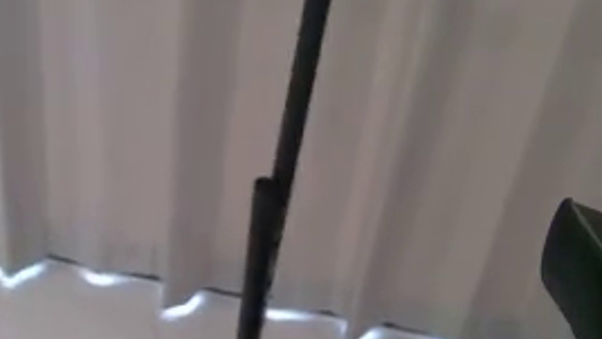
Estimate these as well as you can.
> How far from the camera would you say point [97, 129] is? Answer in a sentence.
Along the camera's viewing axis, point [97, 129] is 1.494 meters out.
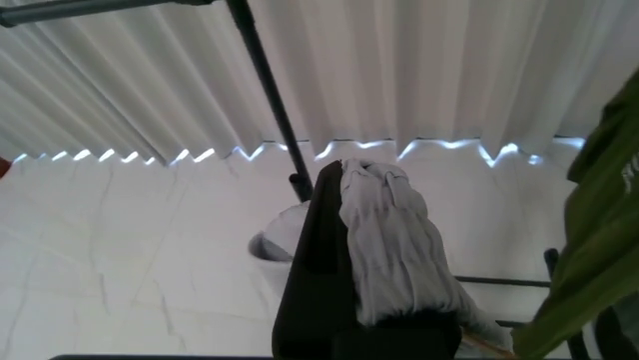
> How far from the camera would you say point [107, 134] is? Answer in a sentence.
Along the camera's viewing axis, point [107, 134] is 1.818 meters out.
